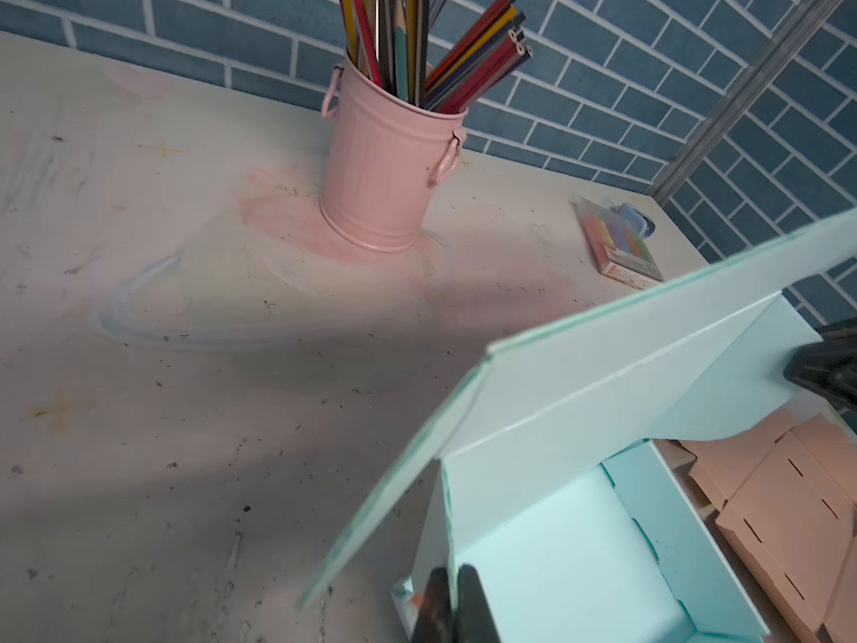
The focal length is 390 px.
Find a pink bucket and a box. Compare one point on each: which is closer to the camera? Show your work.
Pink bucket: at (394, 144), depth ≈ 27.9 cm
Box: at (559, 504), depth ≈ 24.8 cm
Depths: 24.8 < 27.9
Closer: box
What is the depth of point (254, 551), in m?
0.189
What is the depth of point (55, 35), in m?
0.353
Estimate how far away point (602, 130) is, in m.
0.655
